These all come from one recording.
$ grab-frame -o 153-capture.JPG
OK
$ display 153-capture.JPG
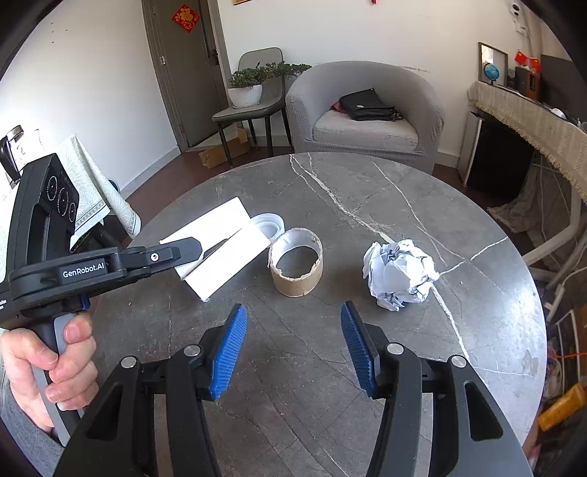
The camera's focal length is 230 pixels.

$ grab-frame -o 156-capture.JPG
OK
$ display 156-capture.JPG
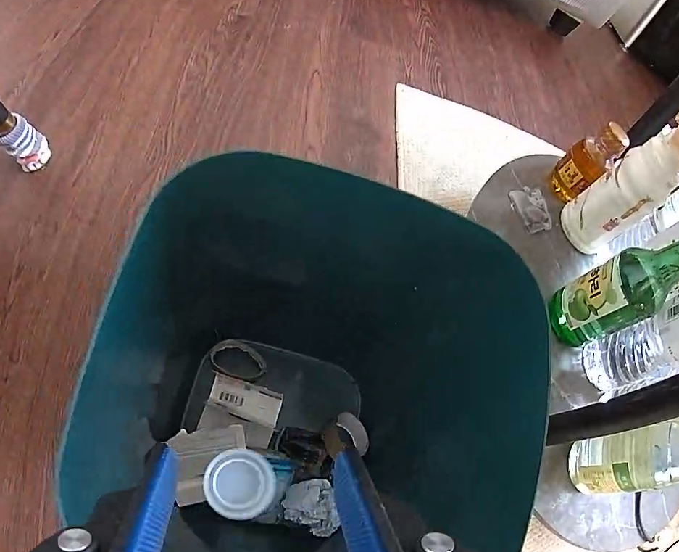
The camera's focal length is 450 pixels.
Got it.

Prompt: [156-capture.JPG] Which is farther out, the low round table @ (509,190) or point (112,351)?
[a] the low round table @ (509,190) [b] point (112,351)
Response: a

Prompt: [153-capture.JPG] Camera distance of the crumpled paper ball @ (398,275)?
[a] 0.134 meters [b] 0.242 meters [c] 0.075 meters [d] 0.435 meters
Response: a

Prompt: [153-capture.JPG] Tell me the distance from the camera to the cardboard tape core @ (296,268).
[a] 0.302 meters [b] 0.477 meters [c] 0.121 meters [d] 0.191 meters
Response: d

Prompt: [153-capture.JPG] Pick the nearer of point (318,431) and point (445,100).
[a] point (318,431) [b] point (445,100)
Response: a

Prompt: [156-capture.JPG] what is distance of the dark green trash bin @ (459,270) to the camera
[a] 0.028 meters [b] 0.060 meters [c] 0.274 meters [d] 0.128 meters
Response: c

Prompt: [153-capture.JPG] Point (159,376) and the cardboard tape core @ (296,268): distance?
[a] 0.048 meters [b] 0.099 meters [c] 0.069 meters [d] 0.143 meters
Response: d

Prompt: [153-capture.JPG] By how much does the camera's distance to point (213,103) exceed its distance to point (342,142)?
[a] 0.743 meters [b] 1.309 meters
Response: b

